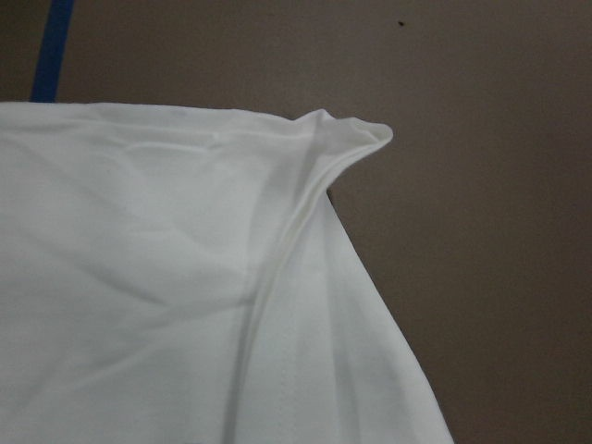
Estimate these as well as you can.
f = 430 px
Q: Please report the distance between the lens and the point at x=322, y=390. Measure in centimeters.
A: 16.6 centimeters
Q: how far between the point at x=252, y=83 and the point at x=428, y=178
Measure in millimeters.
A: 101 millimeters
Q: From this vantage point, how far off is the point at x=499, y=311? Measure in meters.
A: 0.198 meters
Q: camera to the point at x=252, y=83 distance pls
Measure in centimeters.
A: 21.5 centimeters
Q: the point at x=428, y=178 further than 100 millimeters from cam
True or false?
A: true
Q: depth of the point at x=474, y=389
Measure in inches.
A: 7.1 inches
